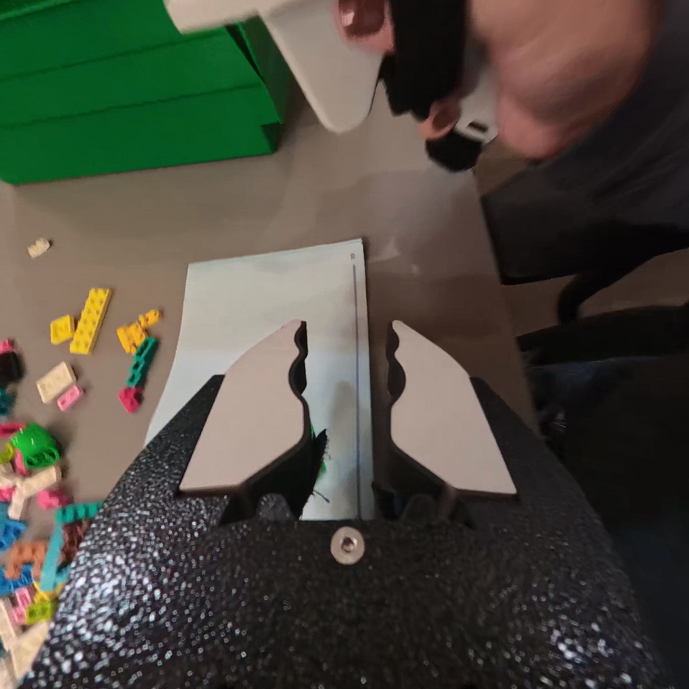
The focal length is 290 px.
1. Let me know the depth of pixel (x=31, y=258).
About 9.5 inches.
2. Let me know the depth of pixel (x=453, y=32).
About 3.3 inches.
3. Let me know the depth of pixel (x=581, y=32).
About 3.6 inches.
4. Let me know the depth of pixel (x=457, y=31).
About 3.3 inches.
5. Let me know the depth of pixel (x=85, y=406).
About 7.7 inches.
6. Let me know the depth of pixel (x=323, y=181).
About 8.1 inches.
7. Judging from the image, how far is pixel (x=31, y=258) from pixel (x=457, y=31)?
About 13.2 inches.
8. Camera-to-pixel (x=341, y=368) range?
About 6.6 inches.
